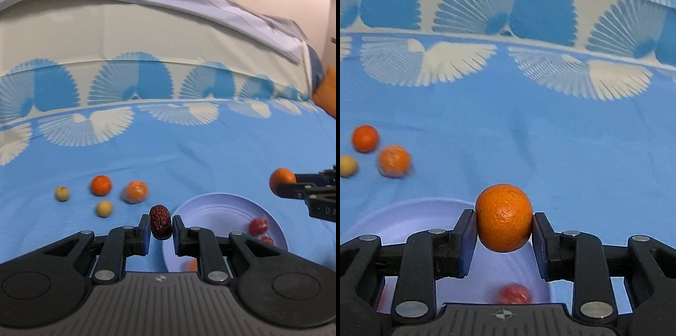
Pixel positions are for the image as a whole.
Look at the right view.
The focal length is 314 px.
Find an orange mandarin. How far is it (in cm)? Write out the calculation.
Position in the image: (504, 216)
Edge pixels: (500, 184), (509, 251)
Size in the image = √((509 - 500)² + (251 - 184)²) = 68 px
Real size ≈ 3.3 cm
Distance from the camera = focal length · real size / size in the image = 314 · 3.3 / 68 = 15.2 cm
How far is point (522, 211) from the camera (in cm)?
14.4
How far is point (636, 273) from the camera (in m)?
0.077
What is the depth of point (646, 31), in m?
0.558
